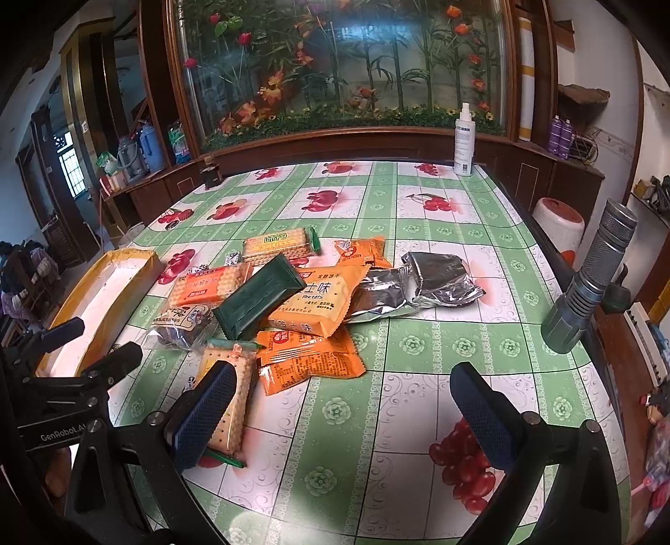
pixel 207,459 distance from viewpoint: 15.3 centimetres
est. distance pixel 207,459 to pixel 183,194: 163.1 centimetres
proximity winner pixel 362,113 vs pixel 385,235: pixel 385,235
